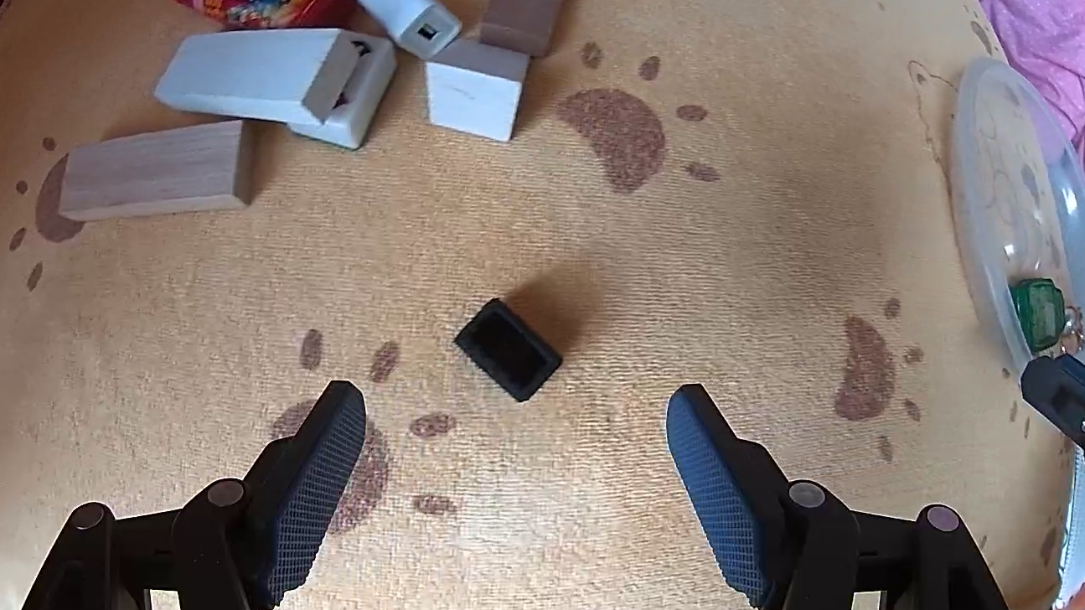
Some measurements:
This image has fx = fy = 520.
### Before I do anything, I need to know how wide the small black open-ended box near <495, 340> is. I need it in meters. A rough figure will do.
0.02 meters

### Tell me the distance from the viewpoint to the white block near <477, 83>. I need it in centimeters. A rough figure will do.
15 centimeters

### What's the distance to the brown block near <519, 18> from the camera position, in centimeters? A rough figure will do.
18 centimeters

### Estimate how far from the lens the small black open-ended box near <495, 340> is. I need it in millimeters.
150 millimeters

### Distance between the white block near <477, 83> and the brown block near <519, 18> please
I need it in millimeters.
52 millimeters

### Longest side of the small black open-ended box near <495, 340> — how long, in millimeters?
28 millimeters

